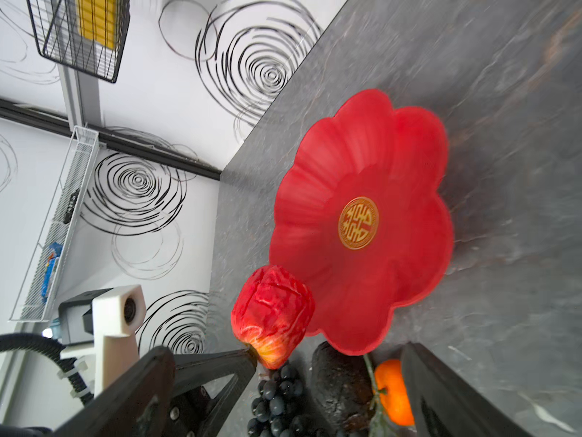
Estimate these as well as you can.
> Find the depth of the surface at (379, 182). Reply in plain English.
The distance between the lens and the surface at (379, 182) is 28.1 centimetres.
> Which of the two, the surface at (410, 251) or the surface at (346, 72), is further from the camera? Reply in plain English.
Looking at the surface at (410, 251) and the surface at (346, 72), the one further back is the surface at (346, 72).
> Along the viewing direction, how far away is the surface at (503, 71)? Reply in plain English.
The depth of the surface at (503, 71) is 20.3 centimetres.
